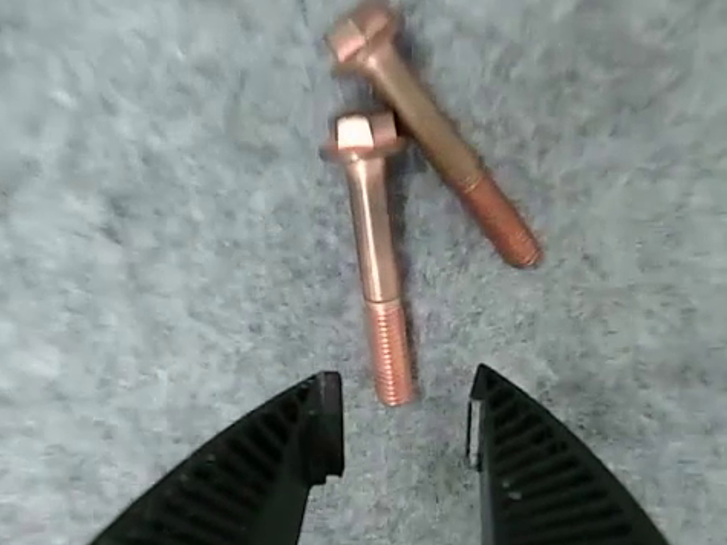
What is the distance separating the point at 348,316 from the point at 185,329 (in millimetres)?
42

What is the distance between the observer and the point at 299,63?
168mm

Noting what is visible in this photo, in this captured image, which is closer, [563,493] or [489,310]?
[563,493]

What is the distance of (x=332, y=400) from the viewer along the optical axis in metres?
0.123

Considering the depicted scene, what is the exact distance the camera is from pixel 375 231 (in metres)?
0.168

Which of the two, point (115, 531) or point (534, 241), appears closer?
point (115, 531)

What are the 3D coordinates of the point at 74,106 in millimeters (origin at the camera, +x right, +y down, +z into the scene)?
(-68, -39, 165)

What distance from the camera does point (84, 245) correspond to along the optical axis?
0.563ft

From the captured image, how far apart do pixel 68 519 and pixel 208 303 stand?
2.79 inches

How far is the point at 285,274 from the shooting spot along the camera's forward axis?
0.178 metres

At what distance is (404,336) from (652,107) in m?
0.087

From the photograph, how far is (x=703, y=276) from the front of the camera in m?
0.191

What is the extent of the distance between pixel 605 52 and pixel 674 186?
40mm

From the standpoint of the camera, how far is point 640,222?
0.609 ft

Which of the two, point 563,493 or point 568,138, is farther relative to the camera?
point 568,138

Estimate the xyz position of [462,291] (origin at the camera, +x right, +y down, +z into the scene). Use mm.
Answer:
(26, 5, 184)

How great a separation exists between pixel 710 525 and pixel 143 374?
17.1cm

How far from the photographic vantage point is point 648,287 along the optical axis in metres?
0.190

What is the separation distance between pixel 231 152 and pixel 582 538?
0.122 m

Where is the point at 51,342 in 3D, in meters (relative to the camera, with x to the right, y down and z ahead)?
(-0.079, 0.018, 0.176)

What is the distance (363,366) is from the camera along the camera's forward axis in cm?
18.5
